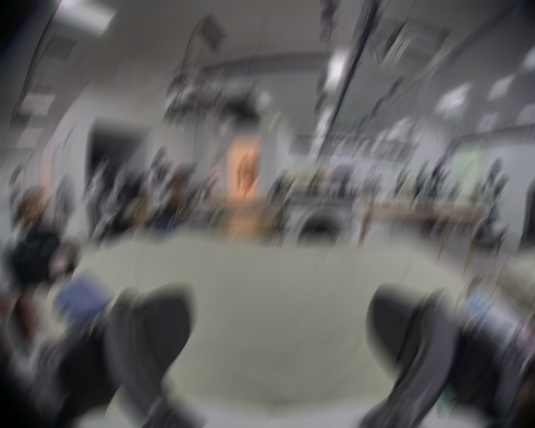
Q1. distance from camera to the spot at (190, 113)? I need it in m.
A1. 5.32

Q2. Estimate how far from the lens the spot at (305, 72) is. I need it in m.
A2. 5.22

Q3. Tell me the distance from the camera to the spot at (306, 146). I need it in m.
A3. 7.69

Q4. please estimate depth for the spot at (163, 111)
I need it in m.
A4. 4.88

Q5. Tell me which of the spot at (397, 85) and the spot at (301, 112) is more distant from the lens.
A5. spot at (301, 112)

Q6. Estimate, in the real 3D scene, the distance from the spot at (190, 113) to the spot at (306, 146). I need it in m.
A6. 5.18

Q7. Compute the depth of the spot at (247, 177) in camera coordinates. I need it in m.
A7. 6.96

